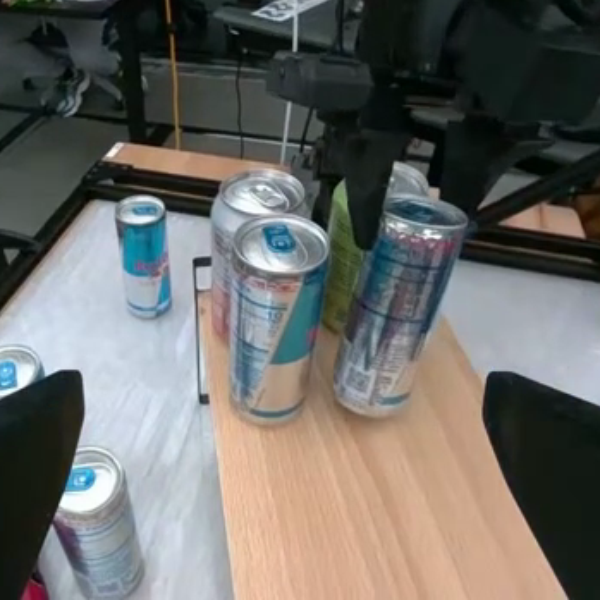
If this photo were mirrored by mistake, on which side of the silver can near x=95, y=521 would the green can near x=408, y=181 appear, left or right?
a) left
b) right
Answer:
a)
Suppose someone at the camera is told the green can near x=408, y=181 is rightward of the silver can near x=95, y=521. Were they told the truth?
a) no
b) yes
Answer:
b)
